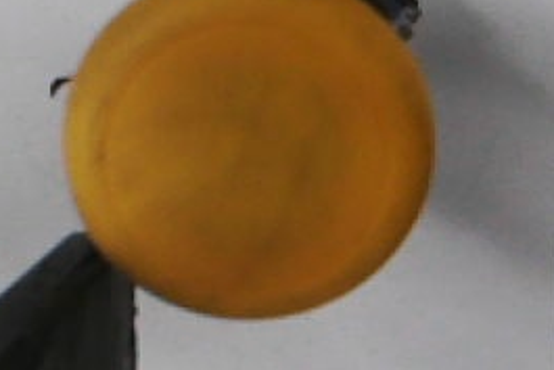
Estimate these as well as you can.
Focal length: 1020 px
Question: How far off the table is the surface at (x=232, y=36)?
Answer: ~0.075 m

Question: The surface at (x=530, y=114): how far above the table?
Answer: ~0.000 m

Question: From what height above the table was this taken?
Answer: ~0.172 m

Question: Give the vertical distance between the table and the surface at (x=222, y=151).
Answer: ~0.075 m

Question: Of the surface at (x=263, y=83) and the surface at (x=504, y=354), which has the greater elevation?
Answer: The surface at (x=263, y=83)

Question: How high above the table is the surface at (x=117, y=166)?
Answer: ~0.075 m

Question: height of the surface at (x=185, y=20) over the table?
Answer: ~0.075 m

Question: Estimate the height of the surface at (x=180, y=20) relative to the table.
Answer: ~0.075 m

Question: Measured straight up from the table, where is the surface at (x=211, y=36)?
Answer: ~0.075 m

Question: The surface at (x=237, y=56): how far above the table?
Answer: ~0.075 m

